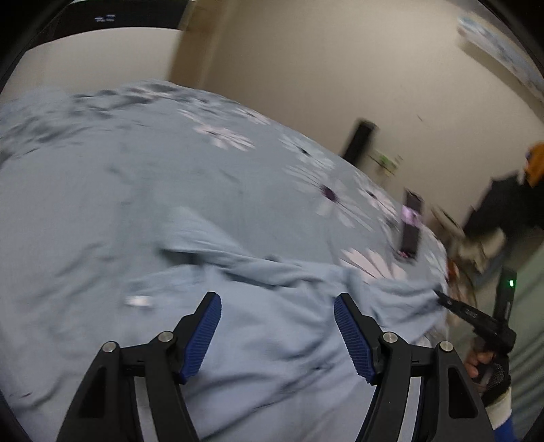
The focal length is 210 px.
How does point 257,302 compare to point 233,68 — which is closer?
point 257,302

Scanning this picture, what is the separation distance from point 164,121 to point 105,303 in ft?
1.403

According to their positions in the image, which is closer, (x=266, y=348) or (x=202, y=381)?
(x=202, y=381)

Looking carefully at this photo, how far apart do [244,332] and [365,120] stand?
161.4cm

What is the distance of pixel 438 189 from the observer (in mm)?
1230

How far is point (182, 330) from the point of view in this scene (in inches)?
2.95

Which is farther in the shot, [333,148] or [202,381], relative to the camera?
[333,148]

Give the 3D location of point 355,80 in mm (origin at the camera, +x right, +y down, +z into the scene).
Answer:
(662, -1315, 1270)

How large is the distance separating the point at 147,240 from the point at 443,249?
31.86 inches

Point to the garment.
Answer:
(272, 340)

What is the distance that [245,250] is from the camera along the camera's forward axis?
0.275 meters

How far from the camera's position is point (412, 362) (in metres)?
0.058

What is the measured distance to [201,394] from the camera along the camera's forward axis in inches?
5.19

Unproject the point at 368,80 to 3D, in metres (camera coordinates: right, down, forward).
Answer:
(0.753, -1.291, 1.207)

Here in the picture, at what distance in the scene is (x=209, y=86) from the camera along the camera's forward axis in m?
2.253

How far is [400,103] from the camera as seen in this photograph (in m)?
1.152

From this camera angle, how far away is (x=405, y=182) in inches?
54.42

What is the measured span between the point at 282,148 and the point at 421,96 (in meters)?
1.431
